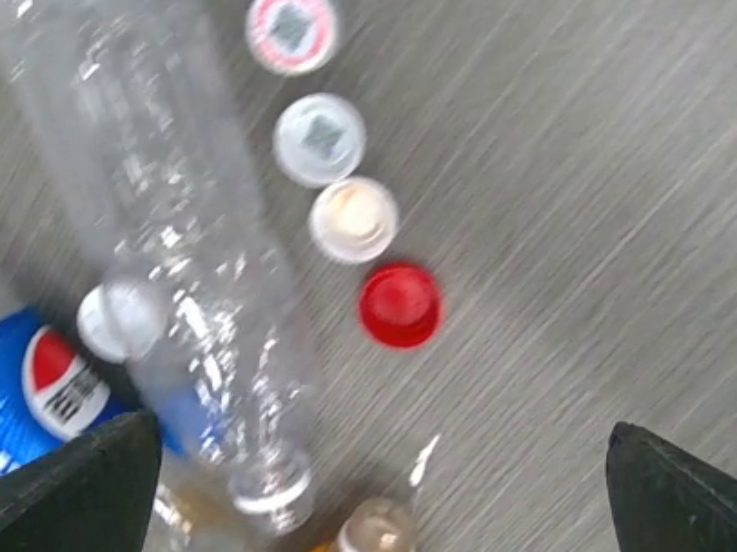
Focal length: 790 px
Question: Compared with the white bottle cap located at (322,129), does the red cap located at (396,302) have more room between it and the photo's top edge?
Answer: Yes.

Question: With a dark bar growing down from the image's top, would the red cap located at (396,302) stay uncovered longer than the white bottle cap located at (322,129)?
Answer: Yes.

